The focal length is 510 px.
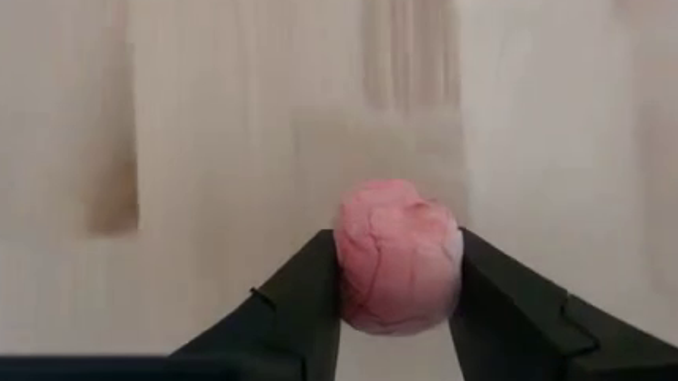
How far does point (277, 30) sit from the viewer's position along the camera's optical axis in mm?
139

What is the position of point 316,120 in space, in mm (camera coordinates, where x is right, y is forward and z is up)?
(-6, 139, 19)

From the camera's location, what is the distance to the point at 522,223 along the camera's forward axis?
0.137 metres

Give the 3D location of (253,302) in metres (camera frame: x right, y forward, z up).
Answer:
(-0.012, 0.072, -0.016)

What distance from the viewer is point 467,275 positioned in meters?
0.087

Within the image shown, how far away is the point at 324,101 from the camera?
0.139 m

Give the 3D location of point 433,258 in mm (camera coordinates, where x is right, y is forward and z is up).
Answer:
(16, 85, -11)

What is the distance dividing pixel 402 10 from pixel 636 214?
83 millimetres

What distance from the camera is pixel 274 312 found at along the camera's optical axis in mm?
69

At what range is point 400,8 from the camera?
0.137 meters

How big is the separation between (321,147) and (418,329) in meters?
0.064

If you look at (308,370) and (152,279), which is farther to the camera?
(152,279)

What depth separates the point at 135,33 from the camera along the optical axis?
14.1 cm

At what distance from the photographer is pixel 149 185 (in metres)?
0.142

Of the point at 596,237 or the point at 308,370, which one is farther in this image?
the point at 596,237

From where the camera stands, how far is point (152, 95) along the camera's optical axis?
5.56 inches

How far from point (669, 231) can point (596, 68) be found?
0.155 feet

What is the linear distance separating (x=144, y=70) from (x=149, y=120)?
0.014 metres

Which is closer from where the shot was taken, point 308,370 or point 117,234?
point 308,370

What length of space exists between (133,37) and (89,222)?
0.174 feet
